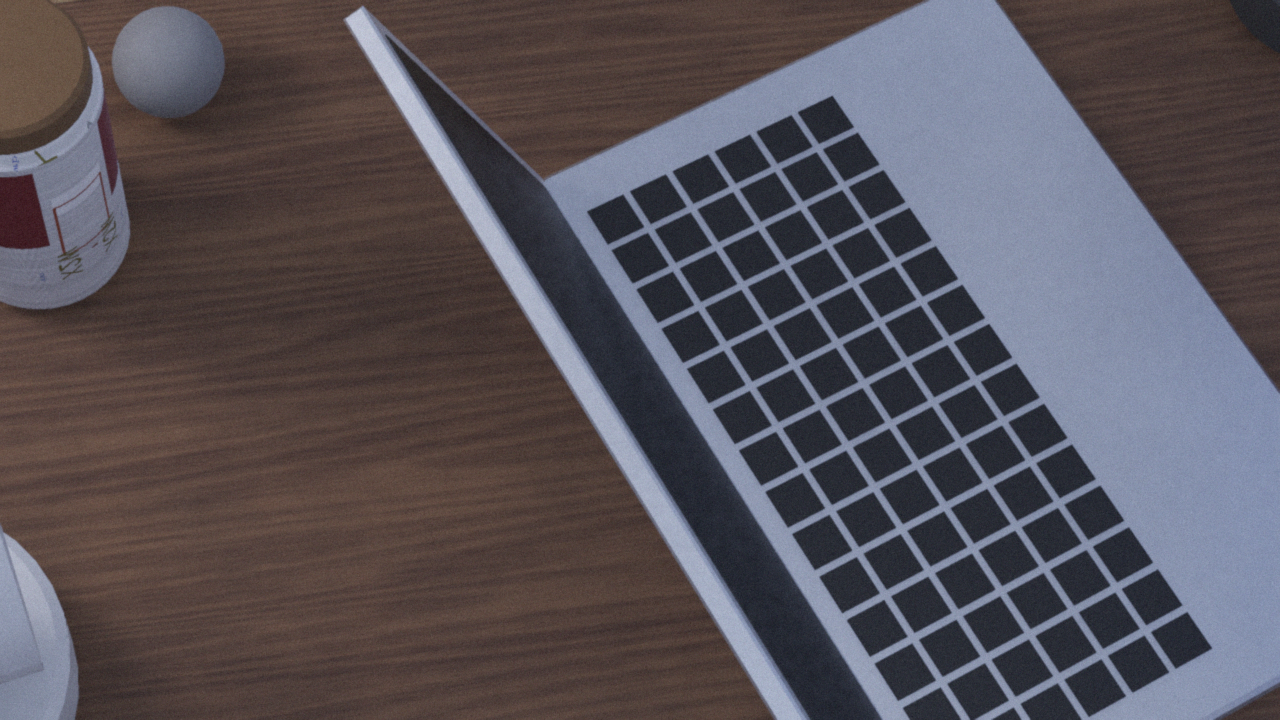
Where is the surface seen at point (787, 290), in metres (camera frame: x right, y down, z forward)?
(0.056, -0.026, 1.108)

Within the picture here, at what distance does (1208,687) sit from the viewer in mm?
1049

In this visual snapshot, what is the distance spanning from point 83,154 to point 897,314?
0.31 meters

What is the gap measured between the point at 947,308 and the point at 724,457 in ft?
0.35

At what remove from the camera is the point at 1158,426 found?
109.4 centimetres

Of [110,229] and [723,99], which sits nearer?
[110,229]

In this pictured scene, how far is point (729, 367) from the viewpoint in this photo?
109.2 centimetres

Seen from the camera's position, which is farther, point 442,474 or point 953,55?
point 953,55

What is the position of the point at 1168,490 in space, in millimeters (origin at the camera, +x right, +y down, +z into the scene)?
(196, 48, 1082)

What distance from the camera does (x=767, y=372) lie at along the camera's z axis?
109.2 centimetres

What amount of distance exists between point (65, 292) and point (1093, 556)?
15.44 inches

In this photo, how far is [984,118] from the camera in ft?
3.77

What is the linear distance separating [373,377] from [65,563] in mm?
133

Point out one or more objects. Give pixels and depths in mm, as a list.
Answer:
- laptop (903, 380): 1094 mm

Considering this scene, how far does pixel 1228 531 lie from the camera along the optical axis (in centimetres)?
107.6

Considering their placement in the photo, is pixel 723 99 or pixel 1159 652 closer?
pixel 1159 652

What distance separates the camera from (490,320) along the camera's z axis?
43.65 inches

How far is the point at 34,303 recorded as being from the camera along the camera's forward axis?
3.569 ft
